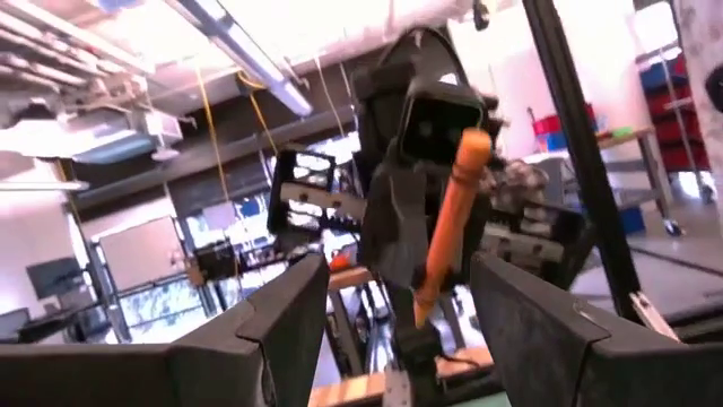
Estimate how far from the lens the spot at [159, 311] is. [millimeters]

Roughly 3844 millimeters.

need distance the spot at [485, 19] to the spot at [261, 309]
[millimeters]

Roughly 4851 millimeters.

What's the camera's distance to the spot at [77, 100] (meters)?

Roughly 3.407 meters.

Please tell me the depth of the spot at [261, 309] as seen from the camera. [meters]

Roughly 0.070 meters.

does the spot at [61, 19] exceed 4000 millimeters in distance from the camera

No.

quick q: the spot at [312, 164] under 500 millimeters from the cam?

Yes.

